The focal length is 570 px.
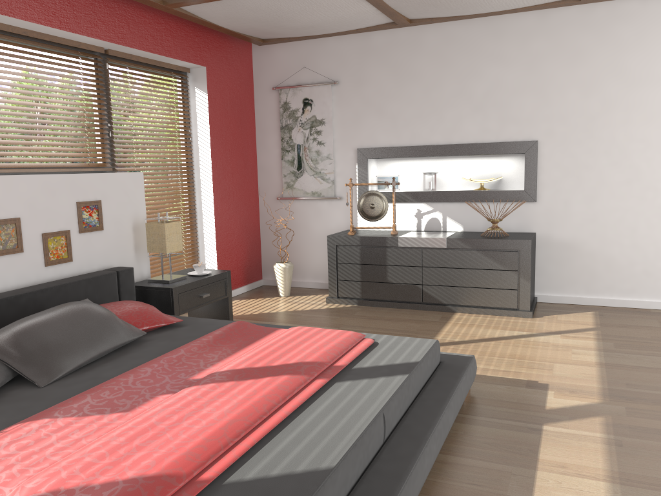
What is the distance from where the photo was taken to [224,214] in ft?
17.5

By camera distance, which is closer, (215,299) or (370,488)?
(370,488)

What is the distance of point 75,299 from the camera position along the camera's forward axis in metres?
3.42

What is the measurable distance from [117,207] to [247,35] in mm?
2074

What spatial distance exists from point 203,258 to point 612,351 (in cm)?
345

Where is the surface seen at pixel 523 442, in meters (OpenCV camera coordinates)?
(0.82, 0.83, 2.45)

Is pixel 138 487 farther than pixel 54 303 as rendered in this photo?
No

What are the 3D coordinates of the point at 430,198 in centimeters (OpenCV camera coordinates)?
(90, -45, 517)

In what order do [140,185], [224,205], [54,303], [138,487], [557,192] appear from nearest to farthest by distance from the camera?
[138,487] < [54,303] < [140,185] < [557,192] < [224,205]

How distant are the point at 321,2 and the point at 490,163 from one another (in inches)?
83.9

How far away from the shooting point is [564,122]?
4.67 meters

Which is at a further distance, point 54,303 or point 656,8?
point 656,8

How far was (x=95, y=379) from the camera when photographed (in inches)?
97.6

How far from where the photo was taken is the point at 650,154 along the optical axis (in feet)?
14.6

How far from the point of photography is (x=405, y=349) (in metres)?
2.77

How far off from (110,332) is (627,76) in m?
4.15

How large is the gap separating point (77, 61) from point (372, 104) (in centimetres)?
252

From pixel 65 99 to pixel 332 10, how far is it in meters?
2.00

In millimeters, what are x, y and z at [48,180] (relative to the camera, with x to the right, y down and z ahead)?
(-1696, -405, 3437)

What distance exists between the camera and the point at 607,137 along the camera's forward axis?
4.56 meters

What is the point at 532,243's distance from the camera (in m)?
4.45

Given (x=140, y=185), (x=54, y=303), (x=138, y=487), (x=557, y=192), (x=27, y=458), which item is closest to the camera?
(x=138, y=487)

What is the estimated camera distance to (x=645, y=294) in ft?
15.1
